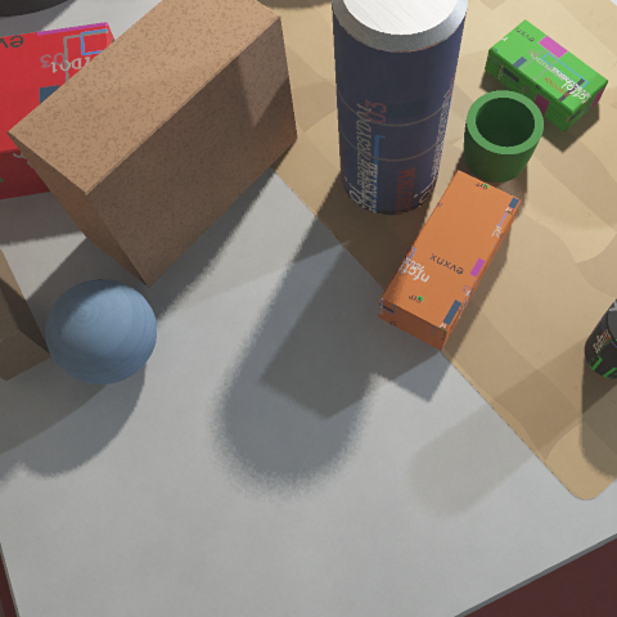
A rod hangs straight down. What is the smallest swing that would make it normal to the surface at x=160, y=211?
90°
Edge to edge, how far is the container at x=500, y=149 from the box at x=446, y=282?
1.5 cm
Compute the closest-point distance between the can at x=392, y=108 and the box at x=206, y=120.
3.1 cm
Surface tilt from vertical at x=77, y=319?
81°
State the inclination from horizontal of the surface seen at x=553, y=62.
0°
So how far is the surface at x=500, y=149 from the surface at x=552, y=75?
6.8 cm
